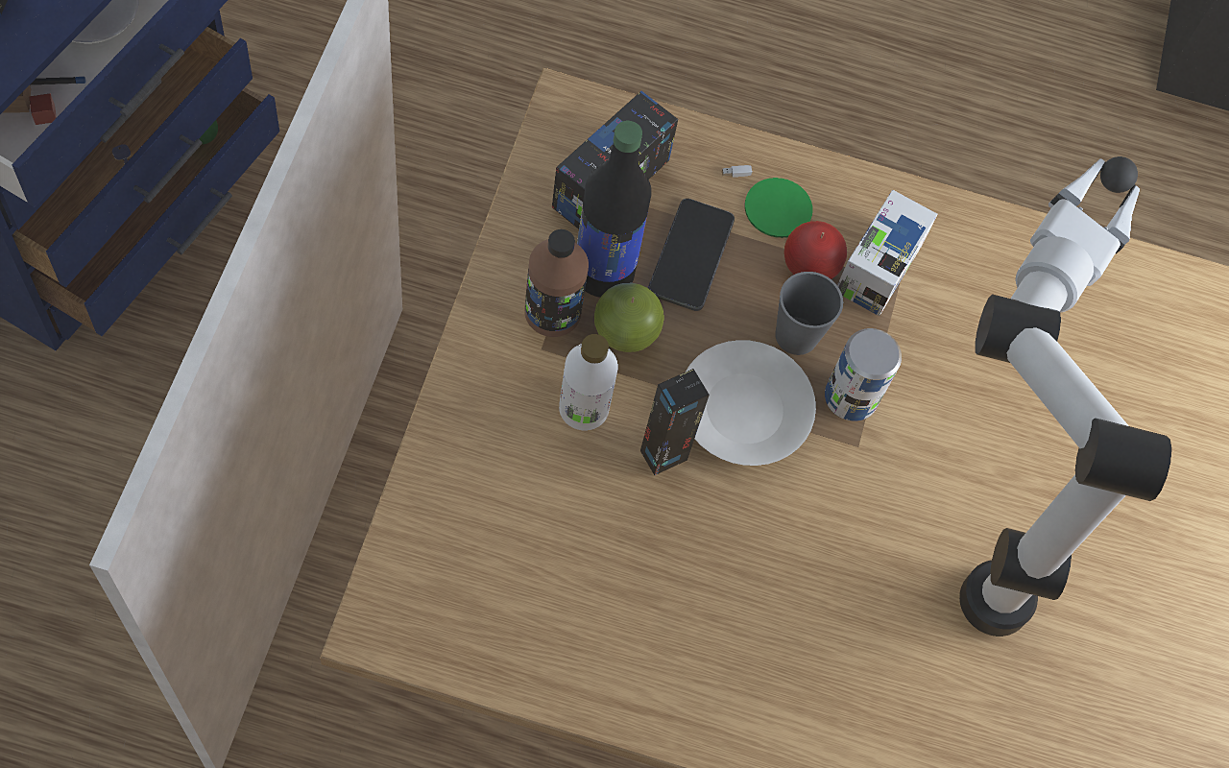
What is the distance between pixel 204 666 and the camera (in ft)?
7.349

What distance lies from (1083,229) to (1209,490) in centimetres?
44.1

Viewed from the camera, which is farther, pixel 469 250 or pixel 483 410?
pixel 469 250

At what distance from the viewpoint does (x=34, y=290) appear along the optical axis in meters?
2.655

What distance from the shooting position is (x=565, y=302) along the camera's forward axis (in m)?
1.929

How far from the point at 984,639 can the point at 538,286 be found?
0.650m

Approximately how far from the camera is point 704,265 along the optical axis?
2.058 meters

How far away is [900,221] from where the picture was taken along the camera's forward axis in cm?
203.0

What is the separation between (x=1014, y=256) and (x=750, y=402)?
41.4 cm

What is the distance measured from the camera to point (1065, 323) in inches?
81.89

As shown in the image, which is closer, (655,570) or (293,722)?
(655,570)

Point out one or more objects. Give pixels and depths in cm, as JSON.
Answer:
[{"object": "bottle", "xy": [614, 213], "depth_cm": 186.3}]

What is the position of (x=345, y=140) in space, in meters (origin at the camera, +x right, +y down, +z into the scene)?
(-0.350, -0.316, 2.156)

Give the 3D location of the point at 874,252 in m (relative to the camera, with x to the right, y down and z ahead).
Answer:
(0.314, -0.160, 2.007)

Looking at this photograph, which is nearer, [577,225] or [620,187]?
[620,187]

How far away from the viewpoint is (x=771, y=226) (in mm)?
2097

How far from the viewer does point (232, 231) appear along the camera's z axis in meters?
2.961

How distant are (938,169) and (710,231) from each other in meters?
1.210
